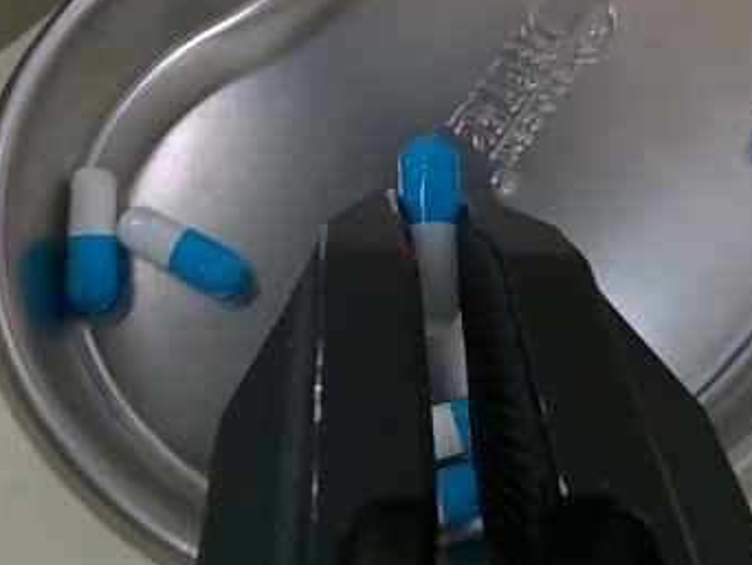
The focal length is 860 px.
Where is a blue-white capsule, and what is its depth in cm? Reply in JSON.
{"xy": [91, 262], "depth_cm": 12.8}
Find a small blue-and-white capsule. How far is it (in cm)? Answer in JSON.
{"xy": [155, 236], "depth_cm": 12.8}
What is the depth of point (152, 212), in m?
0.13
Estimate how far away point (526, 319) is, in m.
0.07
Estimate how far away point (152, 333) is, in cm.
13.1
